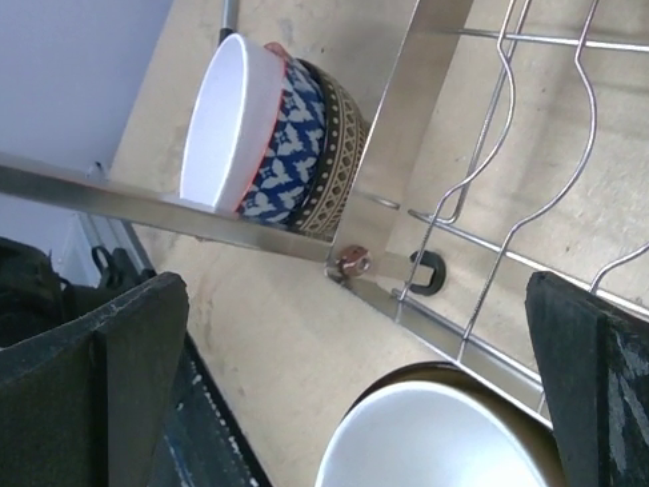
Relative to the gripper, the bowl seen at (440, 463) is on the right.
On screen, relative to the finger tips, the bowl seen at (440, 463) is lower.
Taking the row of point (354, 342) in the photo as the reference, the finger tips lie above it.
